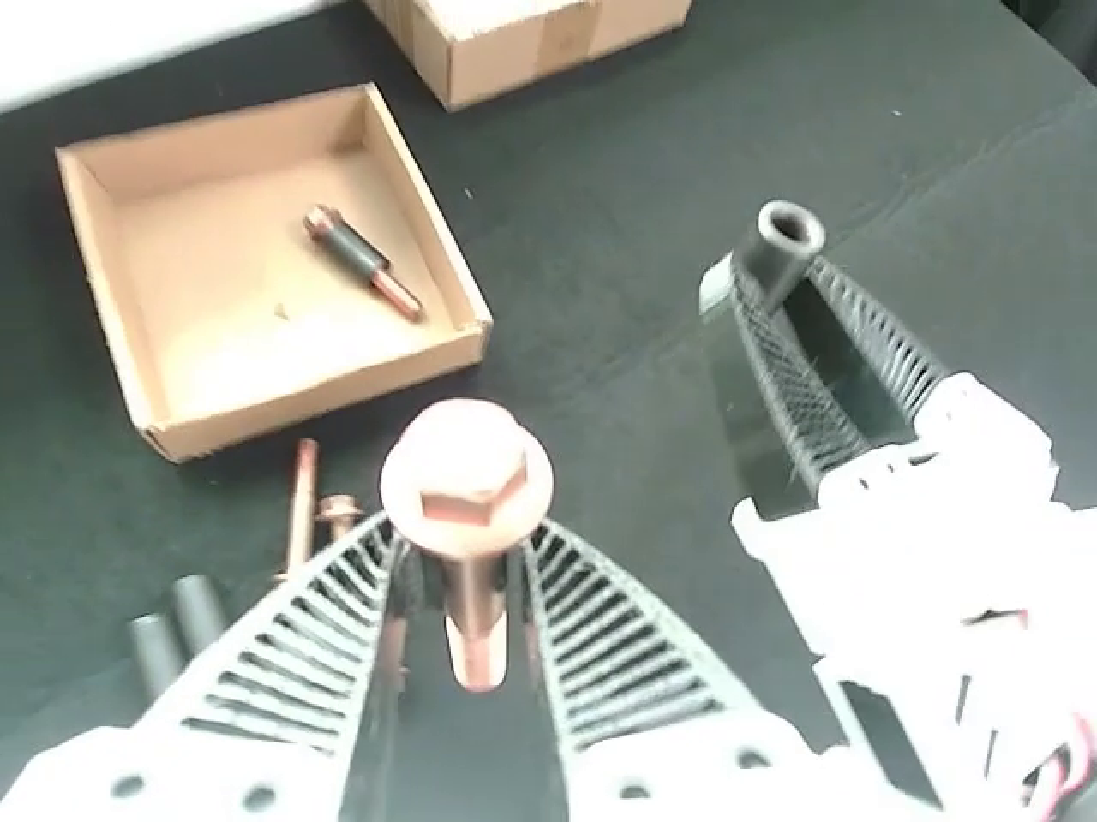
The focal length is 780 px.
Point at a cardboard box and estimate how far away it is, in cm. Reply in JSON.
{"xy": [105, 257], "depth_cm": 36.8}
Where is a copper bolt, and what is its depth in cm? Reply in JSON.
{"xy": [465, 483], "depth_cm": 9.9}
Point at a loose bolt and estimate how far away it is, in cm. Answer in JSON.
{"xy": [302, 514], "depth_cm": 35.7}
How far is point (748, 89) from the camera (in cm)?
52.7
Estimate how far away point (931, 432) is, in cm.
20.0
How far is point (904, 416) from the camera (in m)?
0.205
